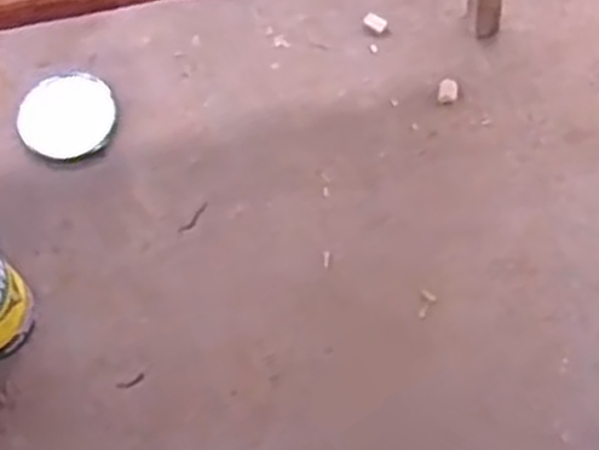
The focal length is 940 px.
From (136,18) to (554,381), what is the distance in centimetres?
105.2

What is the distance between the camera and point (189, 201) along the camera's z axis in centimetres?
167.4

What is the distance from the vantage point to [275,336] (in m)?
1.568

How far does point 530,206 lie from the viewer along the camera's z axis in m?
1.614

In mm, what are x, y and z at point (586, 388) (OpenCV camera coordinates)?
(467, 267, 1490)

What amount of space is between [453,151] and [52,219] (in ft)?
2.392

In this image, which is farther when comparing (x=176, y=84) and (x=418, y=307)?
(x=176, y=84)

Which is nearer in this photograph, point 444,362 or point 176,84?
point 444,362

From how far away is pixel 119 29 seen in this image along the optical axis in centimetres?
189.6

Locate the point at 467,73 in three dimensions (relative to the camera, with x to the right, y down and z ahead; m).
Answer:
(0.312, -0.280, 1.743)

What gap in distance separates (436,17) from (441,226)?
0.439 m

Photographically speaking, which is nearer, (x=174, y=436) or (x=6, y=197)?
(x=174, y=436)

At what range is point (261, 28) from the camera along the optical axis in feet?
6.021

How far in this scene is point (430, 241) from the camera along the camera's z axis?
1611mm

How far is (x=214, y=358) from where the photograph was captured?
1.551 meters

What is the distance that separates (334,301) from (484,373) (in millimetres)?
279

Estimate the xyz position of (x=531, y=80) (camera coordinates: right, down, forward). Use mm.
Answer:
(431, -267, 1738)

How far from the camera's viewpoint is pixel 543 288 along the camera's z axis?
5.108ft

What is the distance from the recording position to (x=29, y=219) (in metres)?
1.729

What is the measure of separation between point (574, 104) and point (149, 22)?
83.1cm

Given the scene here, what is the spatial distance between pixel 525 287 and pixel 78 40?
99.8 cm
